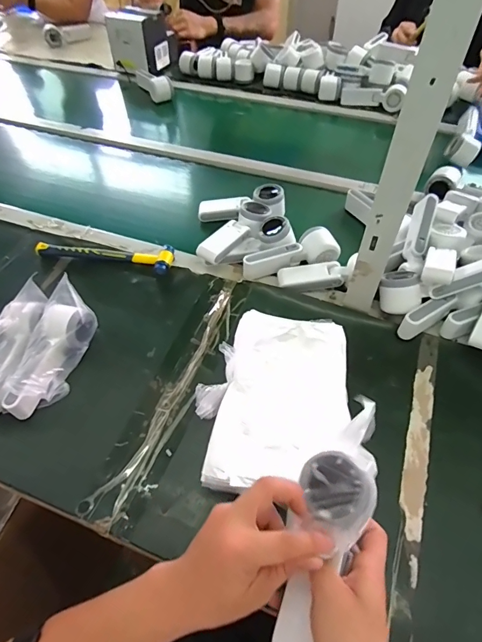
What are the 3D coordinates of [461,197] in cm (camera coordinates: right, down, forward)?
(41.1, -23.1, 73.4)

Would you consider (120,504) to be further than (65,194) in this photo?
No

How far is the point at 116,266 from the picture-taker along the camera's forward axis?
685mm

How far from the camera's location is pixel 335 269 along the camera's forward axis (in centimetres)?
64.4

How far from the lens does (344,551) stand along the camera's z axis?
0.322 meters

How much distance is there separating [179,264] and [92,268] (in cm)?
15.0

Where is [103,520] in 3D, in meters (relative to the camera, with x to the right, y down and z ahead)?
(-0.155, 0.224, 0.443)

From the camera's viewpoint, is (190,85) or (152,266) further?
(190,85)

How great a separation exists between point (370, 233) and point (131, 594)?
0.464 m

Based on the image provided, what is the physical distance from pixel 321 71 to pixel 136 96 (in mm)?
594

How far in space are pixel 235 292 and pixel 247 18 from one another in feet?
4.061

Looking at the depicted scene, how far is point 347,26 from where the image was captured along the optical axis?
213.9 centimetres

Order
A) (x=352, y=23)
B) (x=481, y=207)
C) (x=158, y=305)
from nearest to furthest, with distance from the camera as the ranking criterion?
(x=158, y=305), (x=481, y=207), (x=352, y=23)

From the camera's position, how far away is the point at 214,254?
25.77 inches

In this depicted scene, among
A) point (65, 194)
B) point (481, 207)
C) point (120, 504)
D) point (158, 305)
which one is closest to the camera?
point (120, 504)

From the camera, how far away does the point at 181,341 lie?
599 mm

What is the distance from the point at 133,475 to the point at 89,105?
1.992 metres

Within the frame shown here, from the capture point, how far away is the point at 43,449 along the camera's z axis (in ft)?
1.647

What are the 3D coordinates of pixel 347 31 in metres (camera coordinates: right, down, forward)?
(0.581, -1.577, 2.146)

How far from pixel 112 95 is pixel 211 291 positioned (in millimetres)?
1742

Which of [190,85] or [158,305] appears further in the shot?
[190,85]

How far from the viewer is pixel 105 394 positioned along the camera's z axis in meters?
0.544

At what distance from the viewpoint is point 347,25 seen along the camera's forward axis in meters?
2.134
